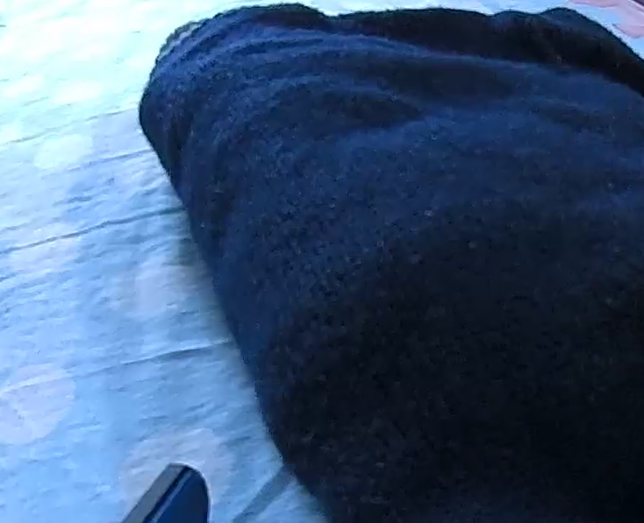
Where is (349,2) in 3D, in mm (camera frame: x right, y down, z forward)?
(16, -239, 454)

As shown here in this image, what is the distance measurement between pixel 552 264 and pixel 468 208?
2.1 cm

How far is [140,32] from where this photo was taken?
1.245ft

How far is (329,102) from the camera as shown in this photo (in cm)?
14.4

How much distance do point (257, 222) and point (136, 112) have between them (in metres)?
0.186

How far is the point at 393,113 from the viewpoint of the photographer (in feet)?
0.469

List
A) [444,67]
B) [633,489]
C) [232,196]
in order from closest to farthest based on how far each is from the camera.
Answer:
[633,489], [232,196], [444,67]

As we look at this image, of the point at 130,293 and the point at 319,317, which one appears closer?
the point at 319,317

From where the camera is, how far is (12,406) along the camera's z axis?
139mm

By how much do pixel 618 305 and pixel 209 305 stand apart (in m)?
0.125

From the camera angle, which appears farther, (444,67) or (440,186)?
(444,67)

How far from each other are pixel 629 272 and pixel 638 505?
5.0cm

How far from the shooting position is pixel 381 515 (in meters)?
0.090

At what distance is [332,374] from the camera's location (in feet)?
0.331

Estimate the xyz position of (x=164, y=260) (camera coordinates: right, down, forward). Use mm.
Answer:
(-58, -1, 190)

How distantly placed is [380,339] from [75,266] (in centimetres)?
13.6

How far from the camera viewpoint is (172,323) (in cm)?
16.8

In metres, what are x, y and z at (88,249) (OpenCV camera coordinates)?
(-0.091, -0.006, 0.194)

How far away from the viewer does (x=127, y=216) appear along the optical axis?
0.685 ft

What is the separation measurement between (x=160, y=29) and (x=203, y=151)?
0.290 meters

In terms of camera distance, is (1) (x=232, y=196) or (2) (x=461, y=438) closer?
(2) (x=461, y=438)

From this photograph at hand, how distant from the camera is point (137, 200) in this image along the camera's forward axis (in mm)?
217

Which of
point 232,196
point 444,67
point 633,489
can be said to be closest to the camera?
point 633,489
